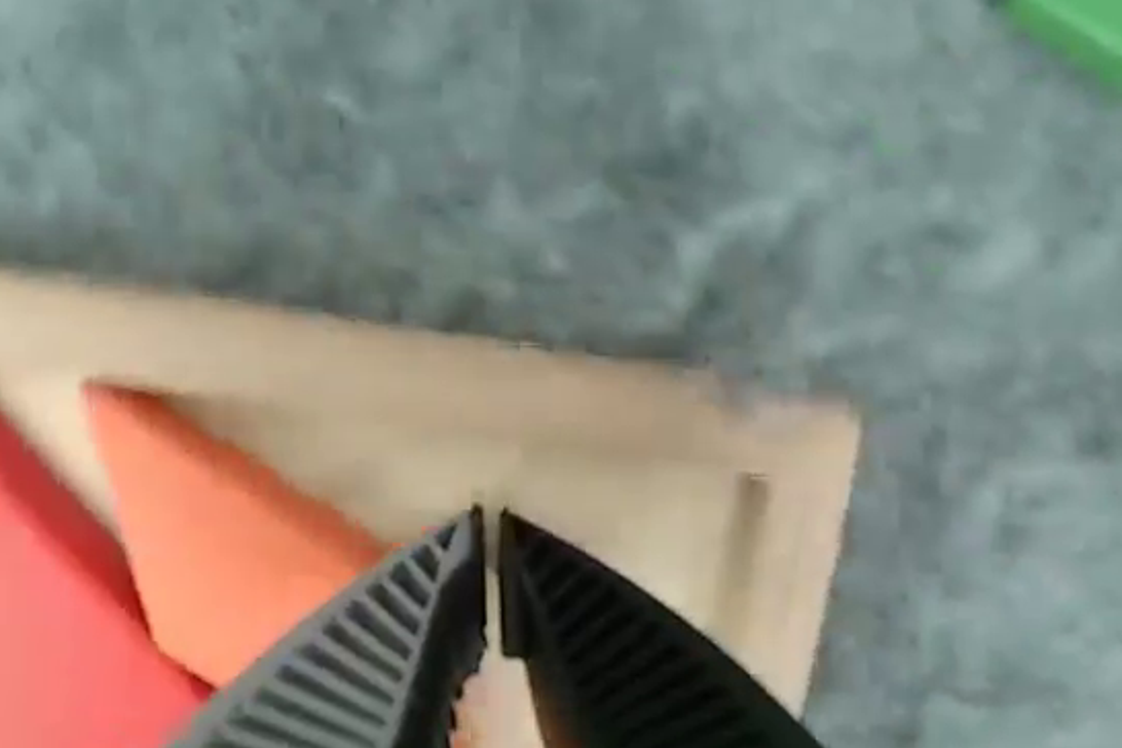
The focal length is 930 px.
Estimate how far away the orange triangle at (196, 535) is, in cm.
11.8
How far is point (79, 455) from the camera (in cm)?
12.0
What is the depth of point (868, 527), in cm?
10.7
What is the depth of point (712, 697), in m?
0.090
